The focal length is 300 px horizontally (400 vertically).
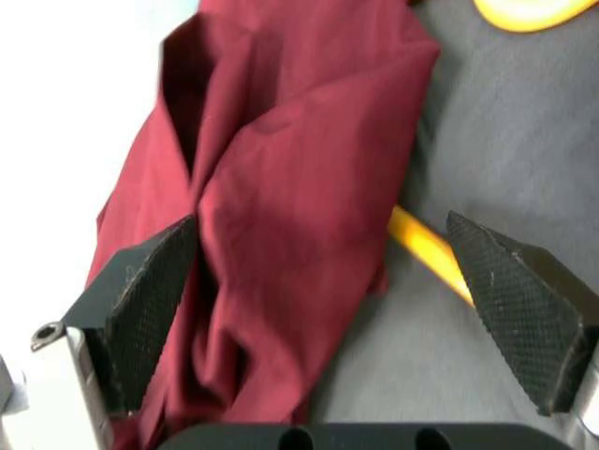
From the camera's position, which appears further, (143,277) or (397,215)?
(397,215)

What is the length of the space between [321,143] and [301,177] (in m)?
0.014

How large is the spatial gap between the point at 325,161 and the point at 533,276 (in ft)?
0.265

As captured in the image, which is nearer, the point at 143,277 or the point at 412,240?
the point at 143,277

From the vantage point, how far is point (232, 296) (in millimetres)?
131

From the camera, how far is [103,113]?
1.346 feet

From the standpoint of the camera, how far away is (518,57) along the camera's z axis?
138 mm

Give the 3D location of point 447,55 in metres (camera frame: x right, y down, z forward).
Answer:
(0.081, -0.068, 0.161)

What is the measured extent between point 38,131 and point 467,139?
0.503 meters

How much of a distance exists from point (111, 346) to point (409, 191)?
0.479 feet

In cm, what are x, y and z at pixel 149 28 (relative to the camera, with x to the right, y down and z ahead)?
(-17.4, -17.5, 35.6)

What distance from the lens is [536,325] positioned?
0.075 m

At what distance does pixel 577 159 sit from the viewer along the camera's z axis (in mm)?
121

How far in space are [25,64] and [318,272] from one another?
411 millimetres

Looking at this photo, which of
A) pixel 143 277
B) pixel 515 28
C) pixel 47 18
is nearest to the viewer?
pixel 143 277

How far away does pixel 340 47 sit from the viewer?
156 millimetres

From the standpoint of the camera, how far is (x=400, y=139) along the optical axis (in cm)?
13.9

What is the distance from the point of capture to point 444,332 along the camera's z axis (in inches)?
5.74

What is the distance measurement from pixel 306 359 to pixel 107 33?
1.215 ft

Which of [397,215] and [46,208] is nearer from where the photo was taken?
[397,215]

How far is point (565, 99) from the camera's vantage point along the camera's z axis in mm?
125

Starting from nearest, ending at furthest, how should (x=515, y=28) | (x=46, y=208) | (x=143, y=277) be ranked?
(x=143, y=277)
(x=515, y=28)
(x=46, y=208)

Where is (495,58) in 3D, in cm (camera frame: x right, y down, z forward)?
(9.5, -6.0, 14.4)
